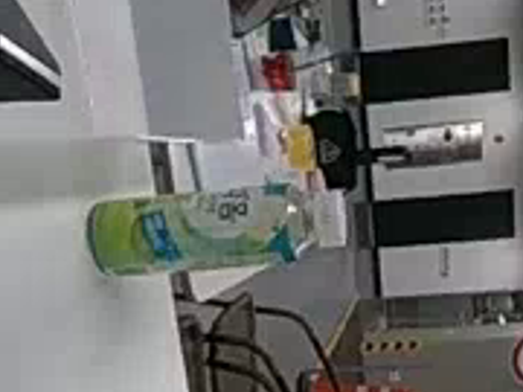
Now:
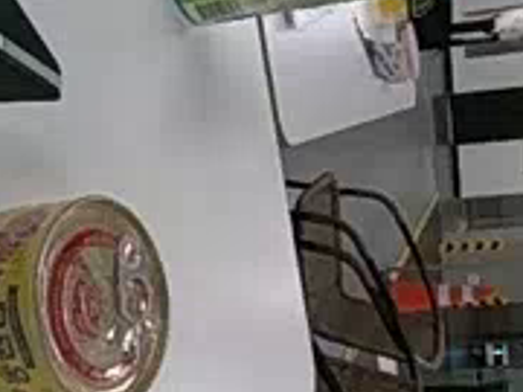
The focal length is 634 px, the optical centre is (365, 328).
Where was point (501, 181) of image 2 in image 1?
[418, 282]
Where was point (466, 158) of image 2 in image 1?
[386, 260]
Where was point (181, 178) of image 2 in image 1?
out of view
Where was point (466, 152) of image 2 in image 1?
[386, 255]
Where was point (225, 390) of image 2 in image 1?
out of view
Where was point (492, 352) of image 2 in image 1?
out of view
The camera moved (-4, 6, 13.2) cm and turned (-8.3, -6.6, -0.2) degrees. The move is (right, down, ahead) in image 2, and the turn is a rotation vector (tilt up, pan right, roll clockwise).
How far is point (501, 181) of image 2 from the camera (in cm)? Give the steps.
Match in image 1: (418, 282)
Lens distortion: small
Without the rotation = (418, 282) rotated by (8.3, 6.6, 0.2) degrees = (495, 187)
Shift in x = 495 - 501 = -6 px, too small to triangulate
Depth by eye ≈ 826.0 cm
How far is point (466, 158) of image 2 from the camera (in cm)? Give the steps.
Match in image 1: (386, 260)
Lens distortion: small
Without the rotation = (386, 260) rotated by (8.3, 6.6, 0.2) degrees = (462, 164)
Shift in y = 164 - 158 = 6 px, too small to triangulate
Depth by eye ≈ 828.3 cm
